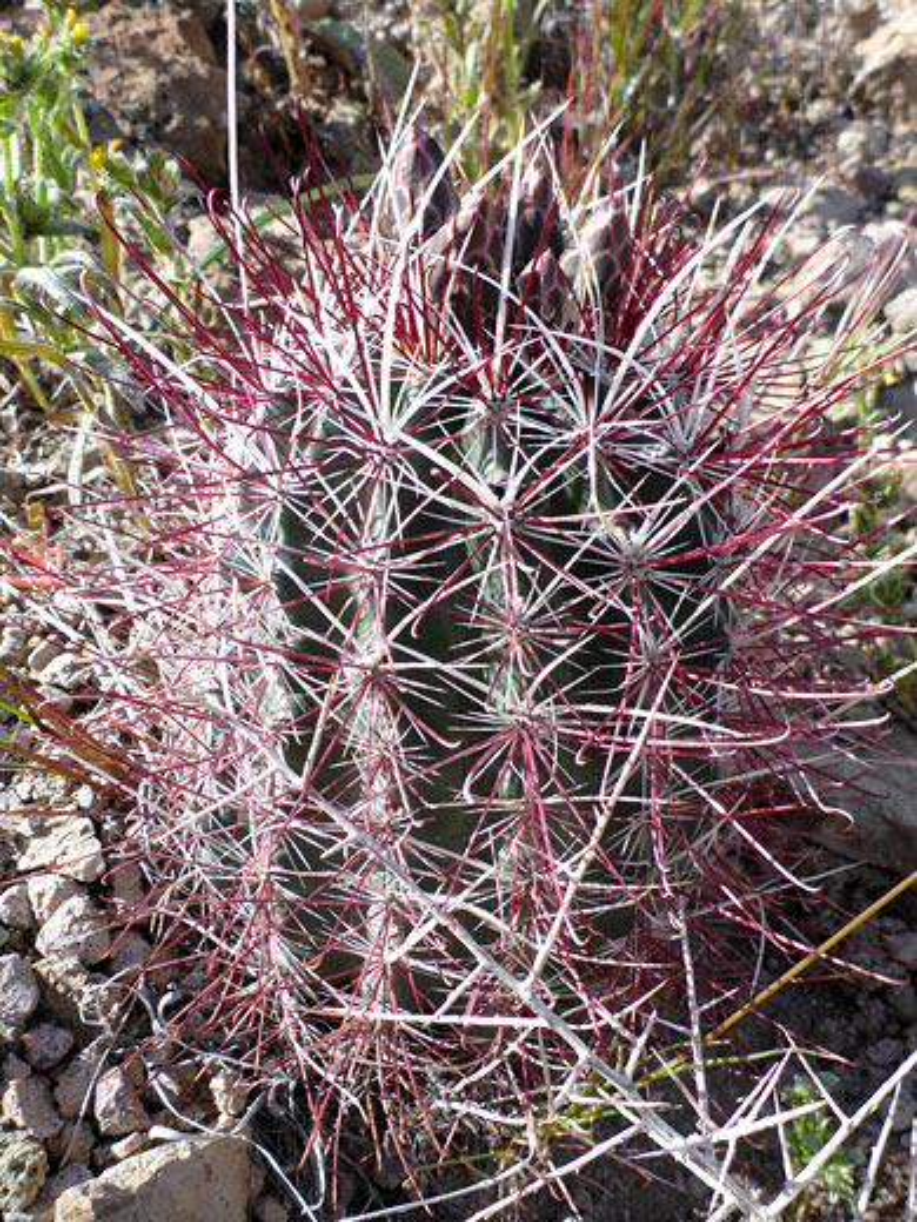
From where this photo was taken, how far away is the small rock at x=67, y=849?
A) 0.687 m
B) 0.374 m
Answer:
B
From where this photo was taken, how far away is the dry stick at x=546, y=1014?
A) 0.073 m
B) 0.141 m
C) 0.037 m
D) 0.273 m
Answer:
D
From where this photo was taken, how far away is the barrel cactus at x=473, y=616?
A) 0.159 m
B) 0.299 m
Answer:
B
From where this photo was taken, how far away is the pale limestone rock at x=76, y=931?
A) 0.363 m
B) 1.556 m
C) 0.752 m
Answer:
A
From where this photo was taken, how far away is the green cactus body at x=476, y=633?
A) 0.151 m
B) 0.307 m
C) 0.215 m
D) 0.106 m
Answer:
B
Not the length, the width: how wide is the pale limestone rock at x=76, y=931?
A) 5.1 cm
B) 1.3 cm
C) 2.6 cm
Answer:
B
